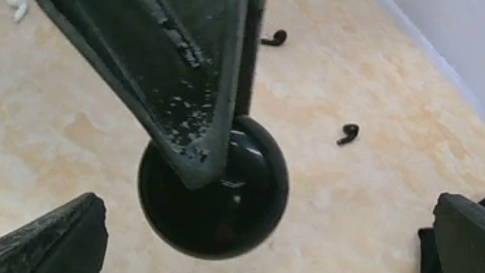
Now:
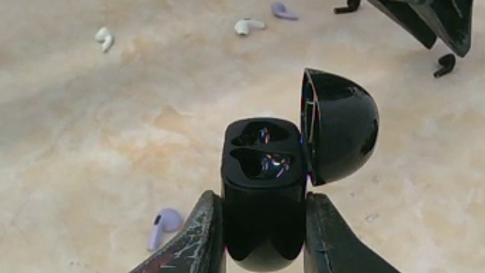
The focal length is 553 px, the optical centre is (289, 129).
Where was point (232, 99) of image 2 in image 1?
hidden
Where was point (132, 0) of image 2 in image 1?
out of view
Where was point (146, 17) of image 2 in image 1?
out of view
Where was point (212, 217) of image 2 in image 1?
on the gripper
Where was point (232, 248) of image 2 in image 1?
on the gripper
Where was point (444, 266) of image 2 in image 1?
out of view
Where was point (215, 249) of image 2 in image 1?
on the gripper
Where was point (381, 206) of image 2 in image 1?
out of view
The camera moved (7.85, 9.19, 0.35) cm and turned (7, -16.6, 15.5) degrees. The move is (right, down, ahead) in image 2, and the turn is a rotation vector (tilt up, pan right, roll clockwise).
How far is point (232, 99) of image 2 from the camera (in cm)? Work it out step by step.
In image 1: hidden, so can't triangulate
Estimated depth ≈ 48.1 cm
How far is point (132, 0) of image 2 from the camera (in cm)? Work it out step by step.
In image 1: out of view, so can't triangulate
Estimated depth ≈ 62.2 cm
